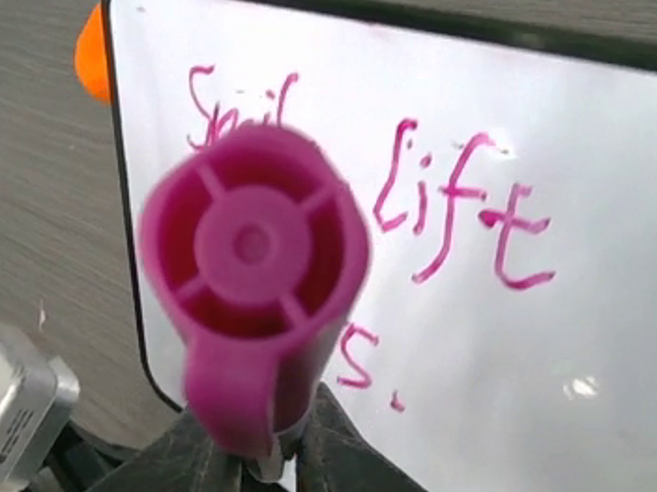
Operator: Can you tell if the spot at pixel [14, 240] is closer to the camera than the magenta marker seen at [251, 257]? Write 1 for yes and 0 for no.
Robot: 0
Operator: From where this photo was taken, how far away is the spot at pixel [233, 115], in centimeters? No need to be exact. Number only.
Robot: 26
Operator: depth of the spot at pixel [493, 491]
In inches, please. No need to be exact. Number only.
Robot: 8
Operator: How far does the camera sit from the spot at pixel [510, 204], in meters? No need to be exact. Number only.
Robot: 0.19
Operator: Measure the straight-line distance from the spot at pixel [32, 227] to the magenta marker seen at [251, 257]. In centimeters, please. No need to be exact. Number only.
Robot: 51
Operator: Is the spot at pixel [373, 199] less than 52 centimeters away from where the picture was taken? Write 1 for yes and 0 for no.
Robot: 1
